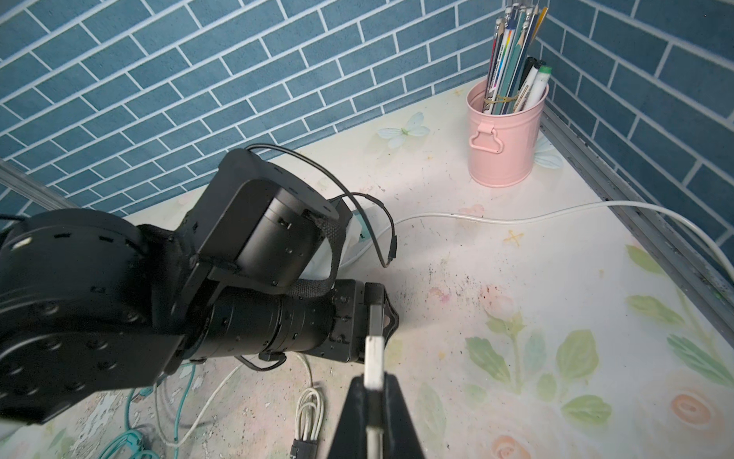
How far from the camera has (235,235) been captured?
137 millimetres

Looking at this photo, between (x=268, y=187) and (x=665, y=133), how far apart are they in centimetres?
46.4

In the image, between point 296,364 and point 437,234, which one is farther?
point 437,234

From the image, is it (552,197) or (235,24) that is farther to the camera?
(235,24)

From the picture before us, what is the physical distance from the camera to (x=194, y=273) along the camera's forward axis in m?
0.126

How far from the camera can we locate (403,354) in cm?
31.0

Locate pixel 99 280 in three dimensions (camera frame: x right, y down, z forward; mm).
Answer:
(-110, 20, 109)

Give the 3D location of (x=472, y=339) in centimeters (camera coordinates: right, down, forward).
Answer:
(12.0, 11.7, 29.6)

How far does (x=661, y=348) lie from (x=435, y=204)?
28.4cm

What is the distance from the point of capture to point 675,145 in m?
0.314

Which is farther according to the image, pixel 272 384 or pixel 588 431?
pixel 272 384

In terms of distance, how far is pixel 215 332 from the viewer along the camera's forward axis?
0.485 feet

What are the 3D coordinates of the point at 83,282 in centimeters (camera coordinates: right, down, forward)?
(-11.3, 2.0, 10.5)

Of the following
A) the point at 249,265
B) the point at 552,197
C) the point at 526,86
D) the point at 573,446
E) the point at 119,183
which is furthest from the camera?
the point at 119,183

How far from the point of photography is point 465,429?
25.3 cm

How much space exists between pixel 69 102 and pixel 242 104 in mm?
350

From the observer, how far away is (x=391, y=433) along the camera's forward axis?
2.64 inches

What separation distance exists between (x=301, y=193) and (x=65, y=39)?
0.692 m

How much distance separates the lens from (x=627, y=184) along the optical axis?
1.165 ft

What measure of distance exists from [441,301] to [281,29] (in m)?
0.554

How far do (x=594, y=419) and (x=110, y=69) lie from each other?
905mm

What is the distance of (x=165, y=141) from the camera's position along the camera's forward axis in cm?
65.6

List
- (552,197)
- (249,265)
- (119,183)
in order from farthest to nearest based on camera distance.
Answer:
(119,183) → (552,197) → (249,265)
